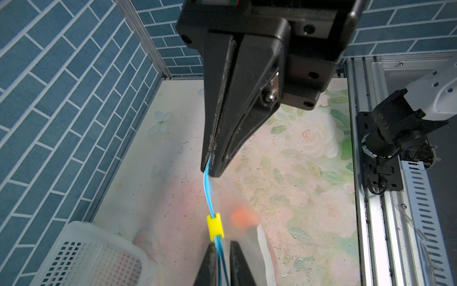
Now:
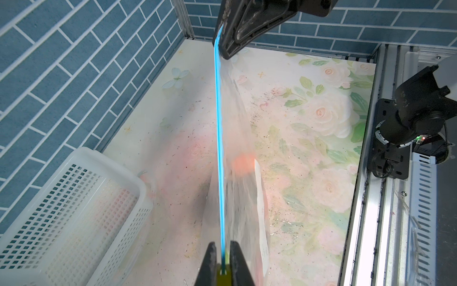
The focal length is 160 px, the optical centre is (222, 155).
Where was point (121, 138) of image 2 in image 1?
[112, 196]
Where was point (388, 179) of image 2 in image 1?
[385, 193]
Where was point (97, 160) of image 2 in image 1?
[90, 232]
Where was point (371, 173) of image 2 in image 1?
[368, 189]
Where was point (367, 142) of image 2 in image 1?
[356, 156]
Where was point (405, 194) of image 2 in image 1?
[405, 207]
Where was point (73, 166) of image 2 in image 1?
[66, 244]
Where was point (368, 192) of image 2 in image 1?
[369, 209]
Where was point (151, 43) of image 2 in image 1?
[130, 92]
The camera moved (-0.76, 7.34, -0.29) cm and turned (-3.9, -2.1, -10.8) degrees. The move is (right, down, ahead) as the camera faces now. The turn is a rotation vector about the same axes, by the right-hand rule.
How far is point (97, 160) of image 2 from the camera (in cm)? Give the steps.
In image 1: (90, 232)
Lens distortion: small, but non-square pixels can throw off triangulation
Depth by eye ≈ 39.4 cm
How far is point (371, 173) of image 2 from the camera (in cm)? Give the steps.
In image 1: (368, 189)
Lens distortion: small
With the camera's turn undone = (368, 189) rotated by (3.9, 2.1, 10.8) degrees = (368, 206)
Parallax in y = 206 - 173 = 33 px
Pixels from centre = 206 - 155 = 51 px
Depth = (focal length · move down - pixels from centre · move ahead) / parallax = (160 · 7.34 - 51 · (-0.29)) / 33 = (1174.4 - (-14.79)) / 33 = 1189.19 / 33 = 36.0 cm
